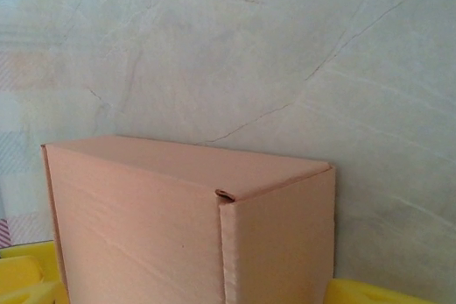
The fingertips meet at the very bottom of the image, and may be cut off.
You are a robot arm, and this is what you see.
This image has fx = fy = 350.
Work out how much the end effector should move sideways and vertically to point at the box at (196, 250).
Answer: right 0.0 inches / up 0.7 inches
